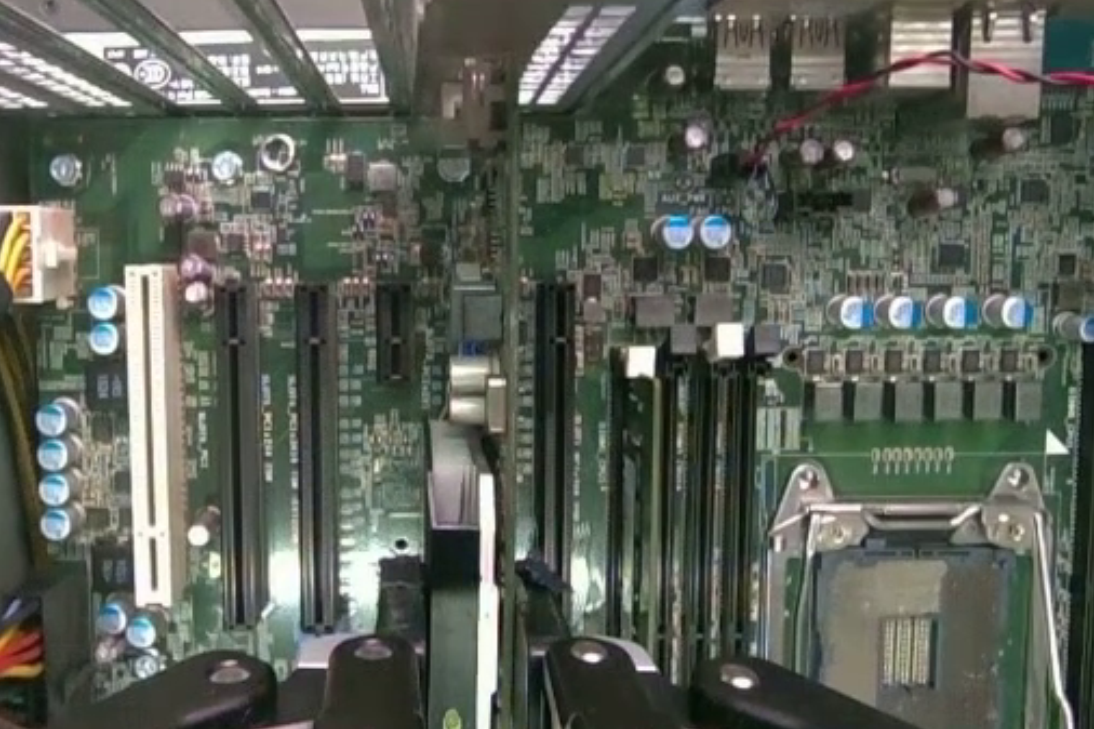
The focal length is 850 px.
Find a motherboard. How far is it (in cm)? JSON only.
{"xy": [757, 375], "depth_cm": 21.5}
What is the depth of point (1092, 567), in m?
0.22
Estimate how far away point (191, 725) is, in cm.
8.9
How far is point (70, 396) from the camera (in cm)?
22.3
